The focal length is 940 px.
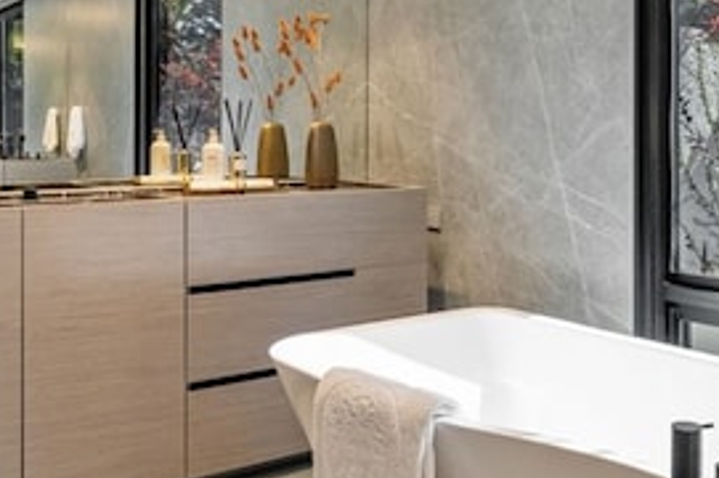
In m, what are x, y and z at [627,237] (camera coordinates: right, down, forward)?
(0.88, 0.00, 3.01)

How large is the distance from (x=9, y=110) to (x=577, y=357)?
6.63ft

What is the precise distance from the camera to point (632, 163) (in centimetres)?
296

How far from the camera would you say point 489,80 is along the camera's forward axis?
11.6 feet

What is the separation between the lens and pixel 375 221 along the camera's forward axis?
3.61 meters

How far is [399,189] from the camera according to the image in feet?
12.1

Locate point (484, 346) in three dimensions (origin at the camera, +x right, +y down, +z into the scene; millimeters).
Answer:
(385, 322, 2864)

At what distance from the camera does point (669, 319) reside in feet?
9.72

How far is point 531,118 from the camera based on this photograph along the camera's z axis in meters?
3.35

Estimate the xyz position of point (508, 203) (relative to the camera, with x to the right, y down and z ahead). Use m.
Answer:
(0.56, -0.14, 3.49)

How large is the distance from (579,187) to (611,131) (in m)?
0.25

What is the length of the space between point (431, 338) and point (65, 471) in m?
1.21

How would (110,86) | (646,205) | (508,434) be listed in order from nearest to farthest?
1. (508,434)
2. (646,205)
3. (110,86)

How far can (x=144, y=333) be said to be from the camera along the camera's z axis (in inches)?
126

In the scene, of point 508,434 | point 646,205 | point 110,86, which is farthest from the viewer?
point 110,86

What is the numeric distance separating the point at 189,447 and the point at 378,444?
146 centimetres

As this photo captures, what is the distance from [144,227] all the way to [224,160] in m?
0.66

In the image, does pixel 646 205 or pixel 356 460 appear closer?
pixel 356 460

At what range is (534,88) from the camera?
3317 millimetres

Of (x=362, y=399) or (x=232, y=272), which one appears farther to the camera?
(x=232, y=272)

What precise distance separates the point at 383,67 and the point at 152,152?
3.55 ft

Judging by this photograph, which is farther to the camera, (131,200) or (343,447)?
(131,200)

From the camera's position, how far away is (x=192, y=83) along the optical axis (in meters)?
3.68
